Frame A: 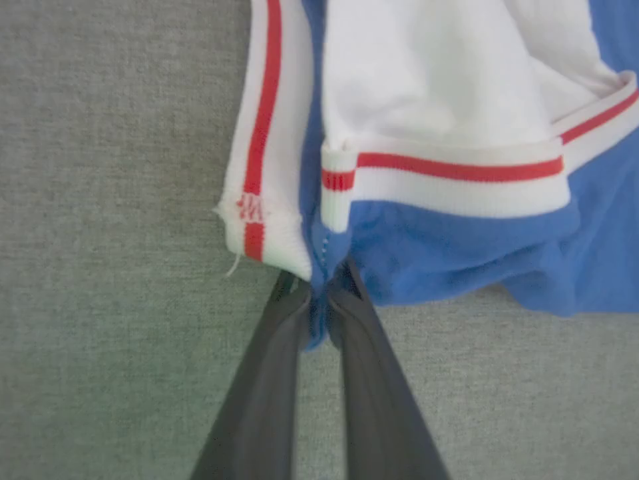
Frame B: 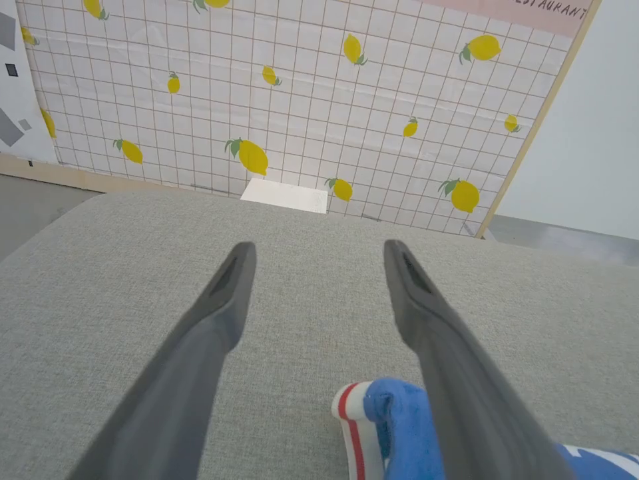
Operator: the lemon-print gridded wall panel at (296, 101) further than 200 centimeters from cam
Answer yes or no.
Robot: No.
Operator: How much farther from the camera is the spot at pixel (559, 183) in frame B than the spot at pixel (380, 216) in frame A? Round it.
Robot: 96 centimeters.
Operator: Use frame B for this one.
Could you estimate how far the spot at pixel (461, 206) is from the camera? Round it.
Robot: About 92 centimeters.
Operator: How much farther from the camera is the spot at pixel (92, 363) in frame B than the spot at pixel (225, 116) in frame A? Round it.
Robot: 10 centimeters.
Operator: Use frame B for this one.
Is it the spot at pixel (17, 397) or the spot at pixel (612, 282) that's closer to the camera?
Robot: The spot at pixel (17, 397).
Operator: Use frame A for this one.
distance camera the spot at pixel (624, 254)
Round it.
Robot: About 13 centimeters.
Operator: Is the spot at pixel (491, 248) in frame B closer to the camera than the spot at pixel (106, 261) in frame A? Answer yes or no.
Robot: No.
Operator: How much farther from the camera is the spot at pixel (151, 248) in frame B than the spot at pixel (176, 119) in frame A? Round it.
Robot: 20 centimeters.
